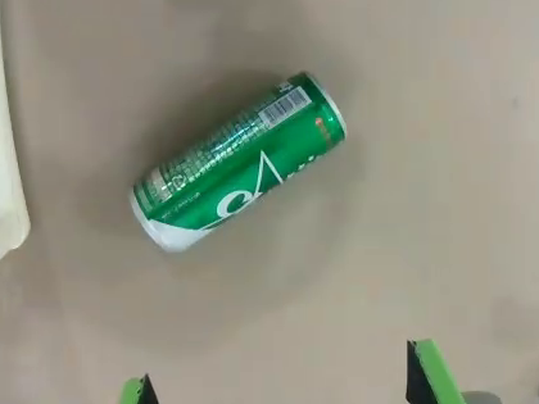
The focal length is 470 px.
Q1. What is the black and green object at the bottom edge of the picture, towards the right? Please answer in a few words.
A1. A gripper finger

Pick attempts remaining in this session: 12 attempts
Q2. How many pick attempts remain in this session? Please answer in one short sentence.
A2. There are 12 pick attempts remaining in this session.

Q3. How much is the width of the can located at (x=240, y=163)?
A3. 4.6cm.

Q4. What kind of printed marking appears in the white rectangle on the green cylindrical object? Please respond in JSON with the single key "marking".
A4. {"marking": "barcode"}

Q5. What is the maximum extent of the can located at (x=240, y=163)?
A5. 13.1cm.

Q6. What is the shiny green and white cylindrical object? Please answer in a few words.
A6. A drink can

